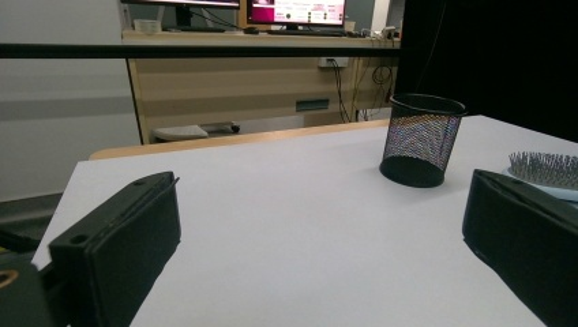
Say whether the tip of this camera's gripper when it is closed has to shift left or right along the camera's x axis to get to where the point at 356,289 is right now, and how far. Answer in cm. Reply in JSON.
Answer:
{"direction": "right", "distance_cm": 4.0}

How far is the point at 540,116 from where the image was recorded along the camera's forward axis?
4.005 ft

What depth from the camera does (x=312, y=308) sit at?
20.3cm

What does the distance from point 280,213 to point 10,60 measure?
132.7 centimetres

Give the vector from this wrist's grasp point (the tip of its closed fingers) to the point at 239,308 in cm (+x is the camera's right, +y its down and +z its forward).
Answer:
(-4.4, 9.1, 8.7)

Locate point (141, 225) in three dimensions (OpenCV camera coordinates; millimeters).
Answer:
(-36, 15, 70)

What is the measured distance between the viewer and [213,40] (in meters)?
1.325

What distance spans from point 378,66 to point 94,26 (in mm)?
1429

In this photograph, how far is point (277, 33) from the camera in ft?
5.617

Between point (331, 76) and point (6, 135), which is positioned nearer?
point (6, 135)

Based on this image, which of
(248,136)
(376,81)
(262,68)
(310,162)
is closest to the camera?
(310,162)

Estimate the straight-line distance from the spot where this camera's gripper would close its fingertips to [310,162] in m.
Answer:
0.307

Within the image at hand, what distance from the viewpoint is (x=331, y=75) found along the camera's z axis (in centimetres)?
166.6

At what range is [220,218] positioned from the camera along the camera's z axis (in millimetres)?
292

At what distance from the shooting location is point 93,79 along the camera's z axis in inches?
47.10

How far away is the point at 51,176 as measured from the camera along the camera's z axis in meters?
1.278

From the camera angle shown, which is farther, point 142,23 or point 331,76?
point 331,76

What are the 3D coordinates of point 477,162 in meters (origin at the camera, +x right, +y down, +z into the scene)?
(0.283, -0.001, 0.442)

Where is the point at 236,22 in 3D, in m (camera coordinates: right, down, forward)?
(-0.330, -0.878, 1.831)

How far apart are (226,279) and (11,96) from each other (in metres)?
1.382

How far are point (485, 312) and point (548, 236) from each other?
18.3 cm

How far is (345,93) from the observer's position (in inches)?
68.98

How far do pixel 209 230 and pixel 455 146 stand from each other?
435 millimetres

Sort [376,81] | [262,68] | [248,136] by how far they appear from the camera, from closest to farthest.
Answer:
1. [248,136]
2. [262,68]
3. [376,81]

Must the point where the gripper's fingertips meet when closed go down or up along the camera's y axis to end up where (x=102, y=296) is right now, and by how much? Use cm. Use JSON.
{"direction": "down", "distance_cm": 1.9}

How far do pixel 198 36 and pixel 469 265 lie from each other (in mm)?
1351

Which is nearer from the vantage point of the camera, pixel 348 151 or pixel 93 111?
pixel 348 151
